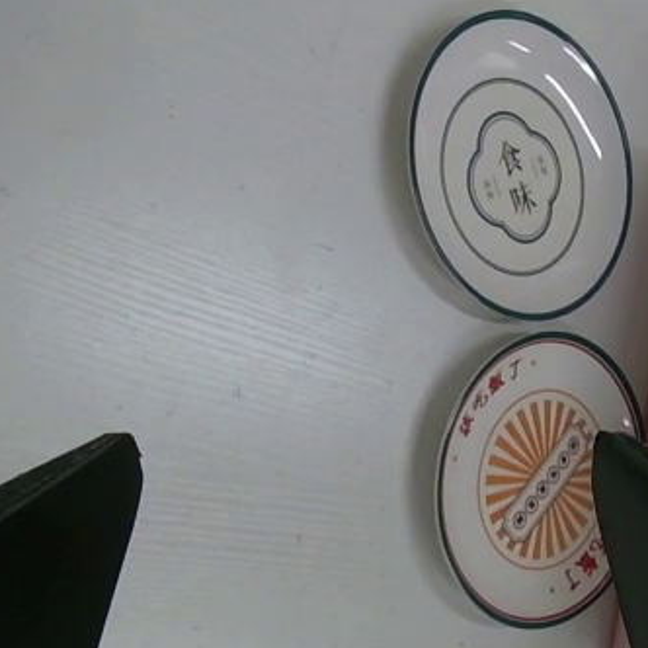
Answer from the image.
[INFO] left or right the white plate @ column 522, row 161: right
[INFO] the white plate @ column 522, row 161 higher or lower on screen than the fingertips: higher
